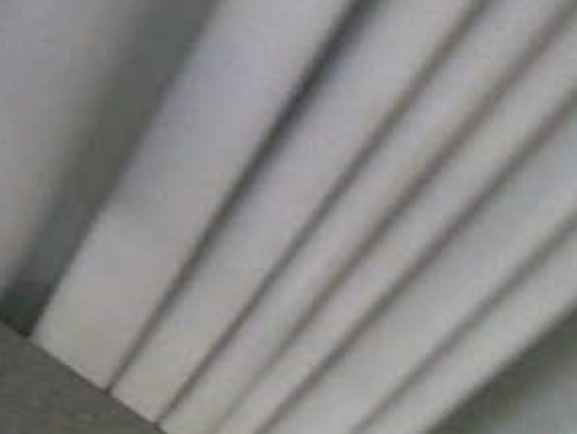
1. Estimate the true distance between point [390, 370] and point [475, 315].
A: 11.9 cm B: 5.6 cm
B
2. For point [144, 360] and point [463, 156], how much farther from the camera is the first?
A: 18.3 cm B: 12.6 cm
B
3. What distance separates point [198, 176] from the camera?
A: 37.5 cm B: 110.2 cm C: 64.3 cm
A
